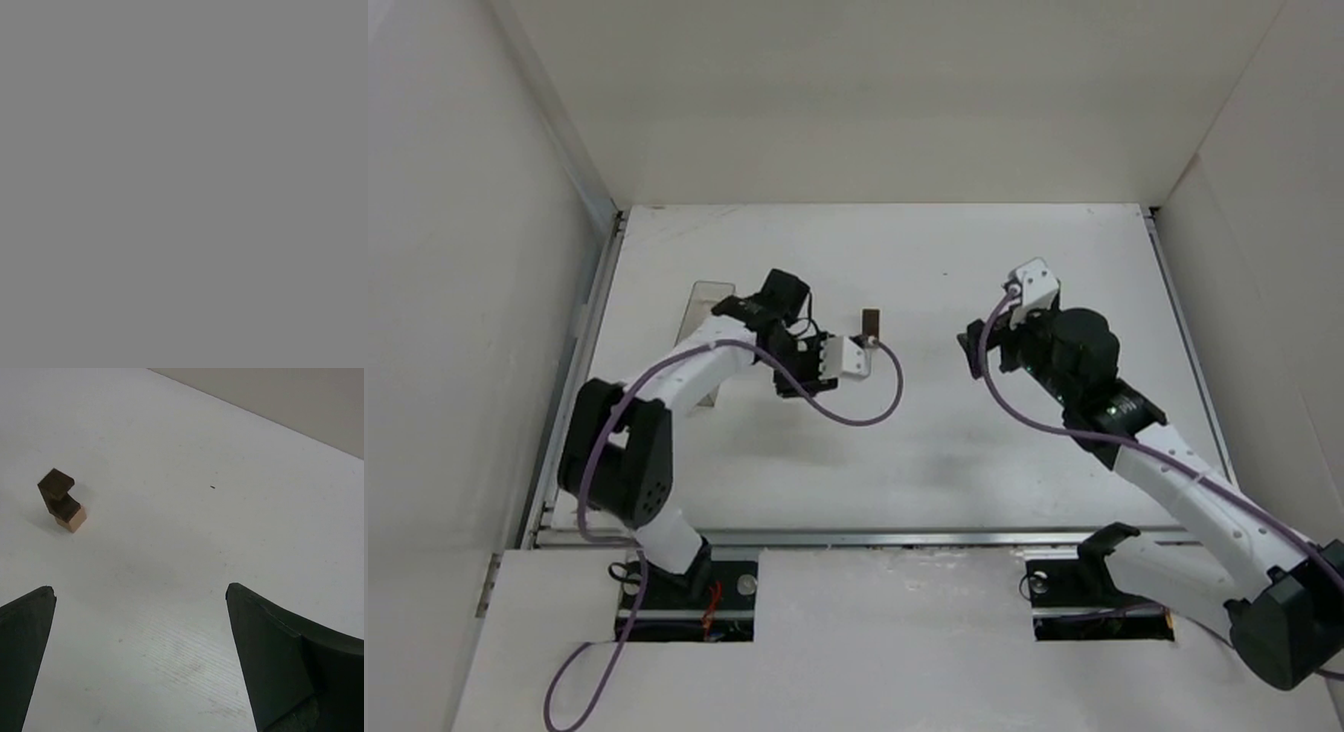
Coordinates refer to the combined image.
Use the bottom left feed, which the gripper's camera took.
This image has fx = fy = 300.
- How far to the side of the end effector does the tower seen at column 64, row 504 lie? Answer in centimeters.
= 9.9 left
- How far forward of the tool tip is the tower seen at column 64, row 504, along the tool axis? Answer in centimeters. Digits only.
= 19.7
